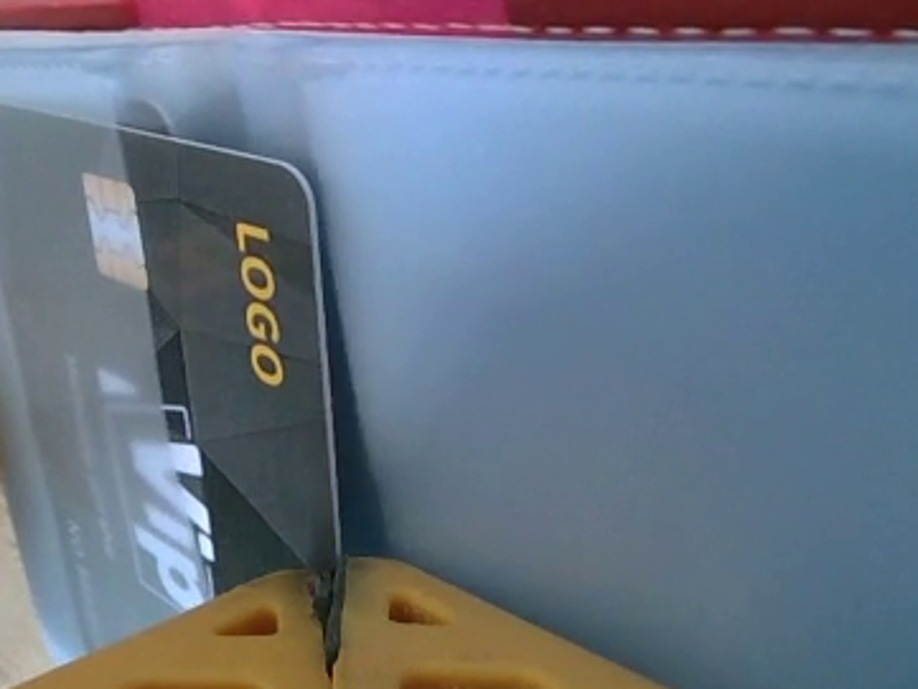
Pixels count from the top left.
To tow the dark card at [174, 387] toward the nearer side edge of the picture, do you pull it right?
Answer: no
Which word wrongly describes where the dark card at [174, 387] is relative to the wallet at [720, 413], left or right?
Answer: right
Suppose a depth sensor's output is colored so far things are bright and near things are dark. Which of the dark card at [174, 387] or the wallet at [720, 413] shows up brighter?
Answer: the dark card
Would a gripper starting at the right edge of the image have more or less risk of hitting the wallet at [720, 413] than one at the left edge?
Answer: more
